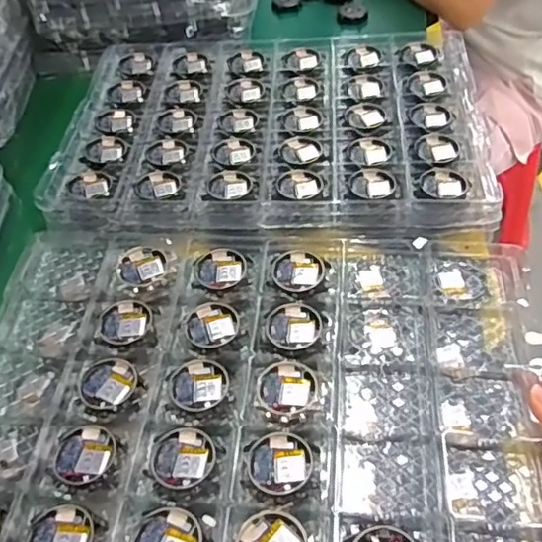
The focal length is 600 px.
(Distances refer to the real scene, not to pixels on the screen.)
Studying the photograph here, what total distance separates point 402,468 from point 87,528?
0.725ft

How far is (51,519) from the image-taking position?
1.271 ft

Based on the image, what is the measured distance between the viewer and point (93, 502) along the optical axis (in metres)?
0.395

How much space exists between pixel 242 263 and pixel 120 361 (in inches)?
5.31

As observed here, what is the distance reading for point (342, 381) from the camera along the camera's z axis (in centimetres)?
46.3

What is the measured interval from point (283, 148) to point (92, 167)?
0.652ft

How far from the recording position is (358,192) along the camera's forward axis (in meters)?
0.578

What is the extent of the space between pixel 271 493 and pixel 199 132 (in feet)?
1.344

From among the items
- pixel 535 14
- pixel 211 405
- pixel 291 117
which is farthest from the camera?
pixel 535 14

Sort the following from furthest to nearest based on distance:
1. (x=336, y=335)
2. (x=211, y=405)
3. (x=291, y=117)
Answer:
1. (x=291, y=117)
2. (x=336, y=335)
3. (x=211, y=405)

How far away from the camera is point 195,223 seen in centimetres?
59.2

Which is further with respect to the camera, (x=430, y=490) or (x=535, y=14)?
(x=535, y=14)

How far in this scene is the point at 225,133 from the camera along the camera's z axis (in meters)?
0.656

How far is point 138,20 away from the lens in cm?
82.7

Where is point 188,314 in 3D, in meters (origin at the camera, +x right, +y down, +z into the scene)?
(-0.069, 0.037, 0.497)

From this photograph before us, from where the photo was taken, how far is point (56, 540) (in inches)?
14.81

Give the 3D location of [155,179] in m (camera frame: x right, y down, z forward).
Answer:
(-0.116, -0.092, 0.608)

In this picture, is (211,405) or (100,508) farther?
(211,405)

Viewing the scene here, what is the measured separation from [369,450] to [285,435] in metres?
0.069

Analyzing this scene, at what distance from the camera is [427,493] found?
41.3cm

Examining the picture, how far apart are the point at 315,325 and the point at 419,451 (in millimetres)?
125

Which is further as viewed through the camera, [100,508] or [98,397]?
[98,397]

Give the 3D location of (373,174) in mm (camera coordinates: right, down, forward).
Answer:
(101, -94, 592)
